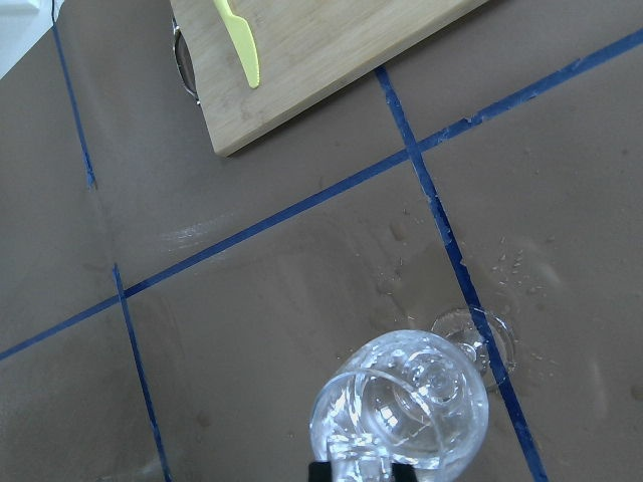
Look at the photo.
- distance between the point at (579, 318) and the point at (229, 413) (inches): 13.8
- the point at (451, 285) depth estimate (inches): 15.0
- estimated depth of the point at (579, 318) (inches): 13.3
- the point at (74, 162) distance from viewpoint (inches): 24.6
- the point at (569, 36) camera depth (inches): 13.4
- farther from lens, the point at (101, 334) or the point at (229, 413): point at (101, 334)
